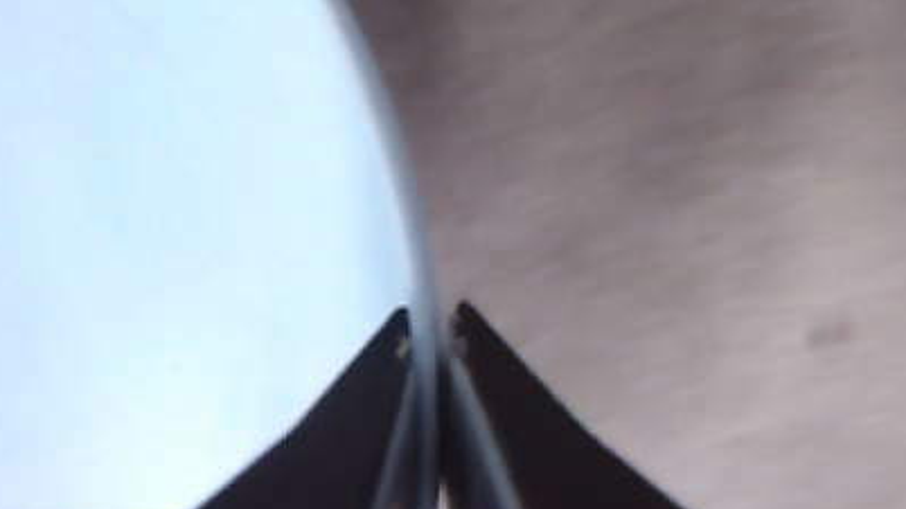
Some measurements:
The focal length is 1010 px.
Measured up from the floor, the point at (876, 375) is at 0 centimetres.
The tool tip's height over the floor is 11 centimetres.
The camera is 23 centimetres above the floor.
